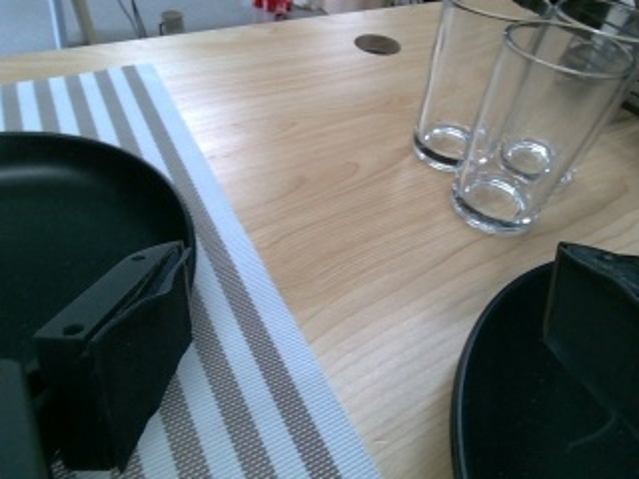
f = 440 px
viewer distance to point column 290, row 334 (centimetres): 21.4
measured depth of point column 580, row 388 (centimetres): 19.0
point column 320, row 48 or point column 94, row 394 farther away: point column 320, row 48
